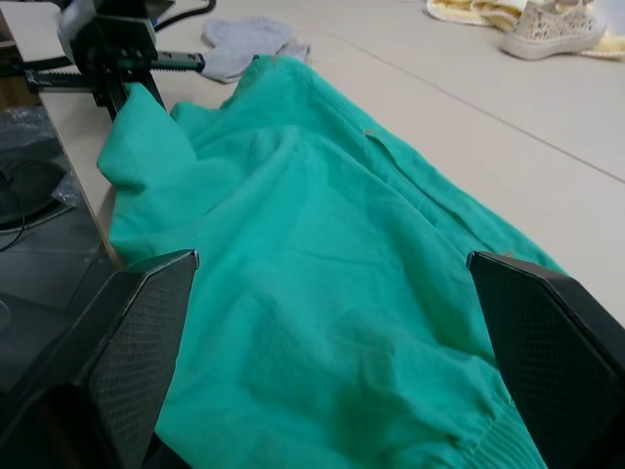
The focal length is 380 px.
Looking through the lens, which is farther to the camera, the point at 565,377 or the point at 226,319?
the point at 226,319

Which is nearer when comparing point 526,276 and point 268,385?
point 526,276

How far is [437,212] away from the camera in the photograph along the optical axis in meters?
0.242

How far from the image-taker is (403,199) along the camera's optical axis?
0.798ft

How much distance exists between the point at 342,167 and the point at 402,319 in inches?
4.77

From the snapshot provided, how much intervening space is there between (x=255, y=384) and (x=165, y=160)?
143 millimetres

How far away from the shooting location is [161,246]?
0.190m

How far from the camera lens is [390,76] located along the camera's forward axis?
1.532 feet

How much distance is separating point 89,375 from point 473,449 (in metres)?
0.139

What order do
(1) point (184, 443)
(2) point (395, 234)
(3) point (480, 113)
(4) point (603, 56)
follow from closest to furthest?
(1) point (184, 443) < (2) point (395, 234) < (3) point (480, 113) < (4) point (603, 56)

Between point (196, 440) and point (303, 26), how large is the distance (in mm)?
593

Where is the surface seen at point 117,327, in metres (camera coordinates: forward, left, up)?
(0.062, 0.032, -0.015)

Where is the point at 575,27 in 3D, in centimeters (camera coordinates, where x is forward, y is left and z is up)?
(55.8, -38.9, 30.3)

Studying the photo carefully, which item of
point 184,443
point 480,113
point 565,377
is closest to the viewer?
point 565,377

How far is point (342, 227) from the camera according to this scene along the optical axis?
0.243 meters

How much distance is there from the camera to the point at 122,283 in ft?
0.235

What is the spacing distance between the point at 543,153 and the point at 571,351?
35.1 cm

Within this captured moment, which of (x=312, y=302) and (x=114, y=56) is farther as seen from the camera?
(x=114, y=56)

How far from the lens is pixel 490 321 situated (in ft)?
0.300

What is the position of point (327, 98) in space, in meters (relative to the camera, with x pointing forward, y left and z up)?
(0.310, -0.012, 0.109)

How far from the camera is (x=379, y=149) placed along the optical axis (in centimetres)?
28.0

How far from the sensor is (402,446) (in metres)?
0.144
